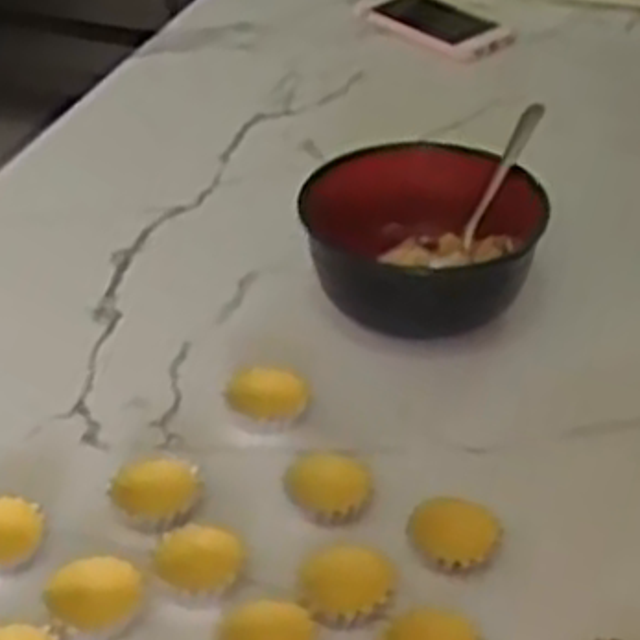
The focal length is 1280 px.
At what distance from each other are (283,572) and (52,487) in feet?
0.46

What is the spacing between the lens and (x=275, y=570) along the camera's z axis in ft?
1.97

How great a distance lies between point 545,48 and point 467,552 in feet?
1.97

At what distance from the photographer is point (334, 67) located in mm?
1036

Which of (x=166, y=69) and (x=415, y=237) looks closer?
(x=415, y=237)

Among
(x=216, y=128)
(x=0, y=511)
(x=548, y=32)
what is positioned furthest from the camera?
(x=548, y=32)

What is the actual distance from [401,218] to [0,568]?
317 mm

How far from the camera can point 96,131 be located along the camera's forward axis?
2.960 ft

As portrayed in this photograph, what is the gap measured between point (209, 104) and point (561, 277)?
0.36 m

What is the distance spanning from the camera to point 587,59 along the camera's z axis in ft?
3.49

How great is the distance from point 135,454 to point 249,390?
7.0 centimetres

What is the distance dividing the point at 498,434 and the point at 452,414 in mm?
27

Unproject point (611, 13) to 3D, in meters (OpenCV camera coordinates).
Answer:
(0.246, -0.257, 1.086)

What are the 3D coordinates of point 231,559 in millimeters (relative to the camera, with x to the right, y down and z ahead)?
(-42, 113, 600)

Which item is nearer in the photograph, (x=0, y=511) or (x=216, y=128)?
(x=0, y=511)

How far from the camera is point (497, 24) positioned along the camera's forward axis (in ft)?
3.53

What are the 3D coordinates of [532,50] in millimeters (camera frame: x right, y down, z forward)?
(177, -225, 1079)

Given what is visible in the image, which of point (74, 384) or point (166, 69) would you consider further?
point (166, 69)

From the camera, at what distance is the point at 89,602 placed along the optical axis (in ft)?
1.92

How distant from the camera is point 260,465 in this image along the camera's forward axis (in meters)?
0.67

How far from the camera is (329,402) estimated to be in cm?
69.8

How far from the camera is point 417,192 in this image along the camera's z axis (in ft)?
2.52

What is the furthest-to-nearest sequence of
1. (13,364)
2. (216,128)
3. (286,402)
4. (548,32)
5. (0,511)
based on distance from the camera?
(548,32)
(216,128)
(13,364)
(286,402)
(0,511)
